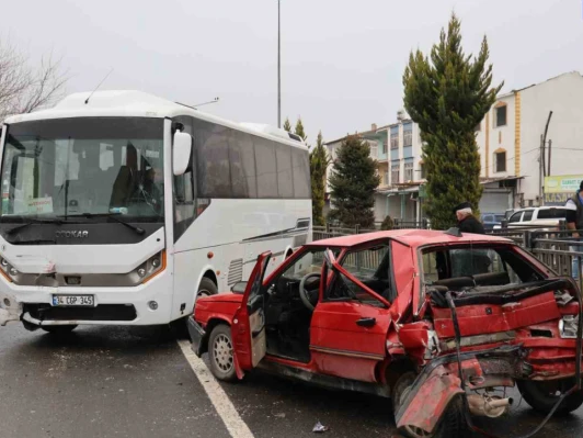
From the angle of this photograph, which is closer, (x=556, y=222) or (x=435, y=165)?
(x=435, y=165)

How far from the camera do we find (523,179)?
4477cm

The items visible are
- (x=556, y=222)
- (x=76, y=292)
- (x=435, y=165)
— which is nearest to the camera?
(x=76, y=292)

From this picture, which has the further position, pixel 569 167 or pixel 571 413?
pixel 569 167

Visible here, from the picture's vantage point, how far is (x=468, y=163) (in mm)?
18460

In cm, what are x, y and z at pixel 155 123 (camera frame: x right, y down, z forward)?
(-170, -119, 785)

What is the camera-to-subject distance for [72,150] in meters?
7.84

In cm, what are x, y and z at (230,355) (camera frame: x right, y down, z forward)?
(-61, 136, 632)

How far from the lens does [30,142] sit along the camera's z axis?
7.94 metres

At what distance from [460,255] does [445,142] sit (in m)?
13.4

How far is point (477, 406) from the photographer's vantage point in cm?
424

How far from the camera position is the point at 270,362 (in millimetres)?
5931

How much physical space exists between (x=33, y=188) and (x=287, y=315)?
12.8 feet

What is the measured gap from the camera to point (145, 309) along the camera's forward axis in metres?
7.55

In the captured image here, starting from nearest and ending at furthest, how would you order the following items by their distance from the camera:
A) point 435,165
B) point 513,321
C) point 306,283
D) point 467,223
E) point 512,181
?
point 513,321 < point 306,283 < point 467,223 < point 435,165 < point 512,181

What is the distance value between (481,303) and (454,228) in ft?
3.15

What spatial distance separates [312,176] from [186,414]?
29.1m

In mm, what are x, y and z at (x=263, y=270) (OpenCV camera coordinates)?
(-269, 494, 6088)

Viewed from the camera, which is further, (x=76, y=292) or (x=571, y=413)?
(x=76, y=292)

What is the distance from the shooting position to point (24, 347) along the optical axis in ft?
26.1

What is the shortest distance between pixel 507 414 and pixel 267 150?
8034 millimetres

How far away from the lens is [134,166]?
7773 millimetres

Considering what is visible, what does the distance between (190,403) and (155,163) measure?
330cm
